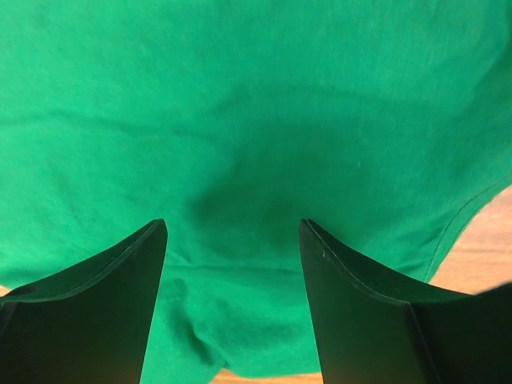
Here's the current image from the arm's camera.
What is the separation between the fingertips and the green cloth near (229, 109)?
0.054m
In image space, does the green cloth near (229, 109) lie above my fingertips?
yes
